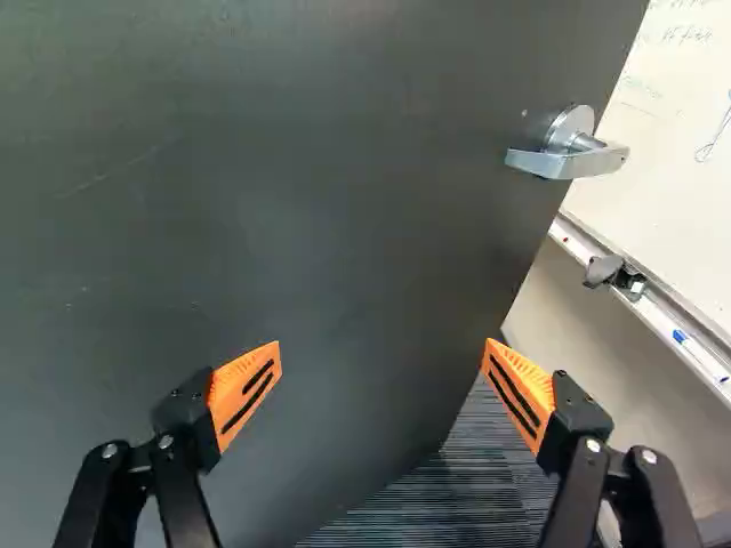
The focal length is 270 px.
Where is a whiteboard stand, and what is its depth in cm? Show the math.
Position in the image: (664, 311)
Edges: (638, 317), (668, 286)
Span in the image = √((668 - 638)² + (317 - 286)²) = 43 px
Actual span ≈ 10.1 cm
Depth = focal length · actual span / span in the image = 270 · 10.1 / 43 = 63.4 cm
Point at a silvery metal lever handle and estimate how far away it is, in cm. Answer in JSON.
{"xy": [562, 162], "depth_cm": 26.8}
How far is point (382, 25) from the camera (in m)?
0.185
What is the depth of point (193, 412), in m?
0.114
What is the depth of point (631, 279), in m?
0.676
